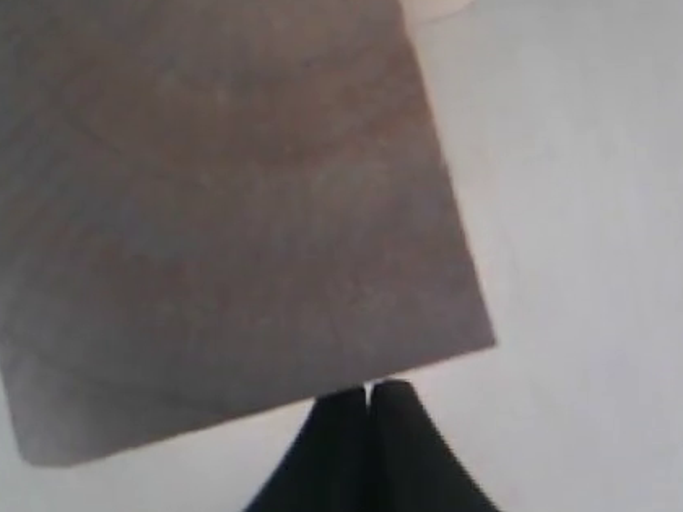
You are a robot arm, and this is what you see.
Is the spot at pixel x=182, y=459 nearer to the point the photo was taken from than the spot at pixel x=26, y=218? no
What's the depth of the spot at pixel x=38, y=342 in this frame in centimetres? 9.3
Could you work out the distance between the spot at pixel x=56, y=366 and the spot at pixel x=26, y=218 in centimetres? 1.7
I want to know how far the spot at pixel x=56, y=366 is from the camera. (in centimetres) 9.3
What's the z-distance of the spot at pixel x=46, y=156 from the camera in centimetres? 9.3
